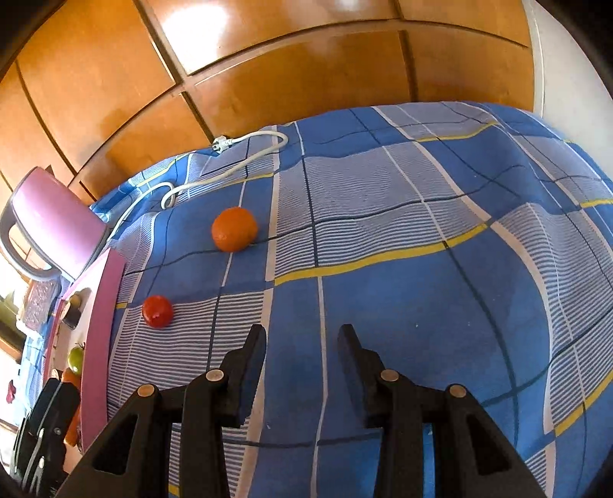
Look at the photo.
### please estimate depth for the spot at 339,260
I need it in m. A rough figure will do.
0.16 m

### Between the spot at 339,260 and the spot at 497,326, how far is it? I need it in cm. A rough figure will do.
11 cm

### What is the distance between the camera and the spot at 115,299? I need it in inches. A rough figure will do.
8 in

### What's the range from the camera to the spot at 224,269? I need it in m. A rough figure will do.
0.19 m

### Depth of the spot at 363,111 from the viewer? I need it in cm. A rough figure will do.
30 cm

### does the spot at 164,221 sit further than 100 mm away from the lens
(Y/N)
Y

